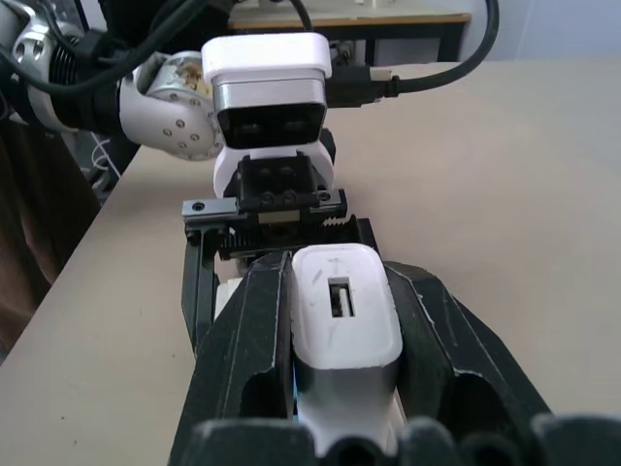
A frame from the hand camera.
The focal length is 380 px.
Comparing the spot at x=127, y=316 with the charger near x=345, y=321, the object at greater depth is the spot at x=127, y=316.
A string stretched from the spot at x=33, y=71 to the spot at x=127, y=316 would measure 6.5 inches.
The camera is separated from the spot at x=33, y=71 by 9.4 inches.
The camera sees the spot at x=261, y=167 at a depth of 7.3 inches.
The Euclidean distance from the charger near x=345, y=321 to the spot at x=261, y=167 measures 4.7 inches.
A string stretched from the spot at x=393, y=85 to the spot at x=126, y=174 would measure 15.7 inches.
The distance between the lens and the spot at x=313, y=202 is 6.6 inches.
In camera coordinates, the spot at x=126, y=174 has a depth of 18.7 inches.
